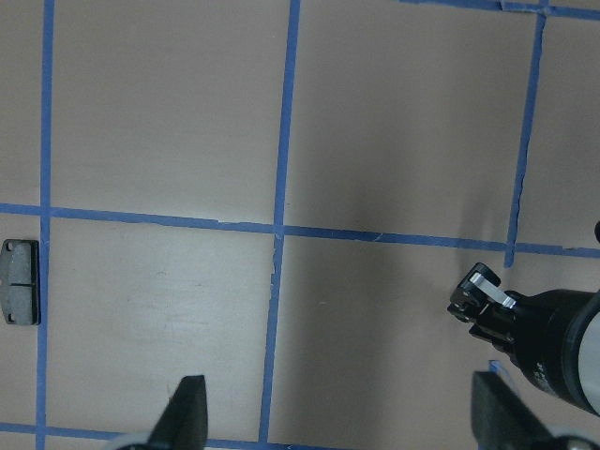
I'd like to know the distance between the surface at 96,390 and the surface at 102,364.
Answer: 31 mm
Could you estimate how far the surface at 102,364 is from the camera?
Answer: 461 mm
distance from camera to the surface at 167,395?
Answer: 466 mm
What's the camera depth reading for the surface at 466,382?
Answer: 469 mm
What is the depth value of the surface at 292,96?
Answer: 435 mm
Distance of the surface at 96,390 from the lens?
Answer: 464 mm
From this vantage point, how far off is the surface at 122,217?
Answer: 445 mm
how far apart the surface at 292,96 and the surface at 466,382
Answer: 355 mm
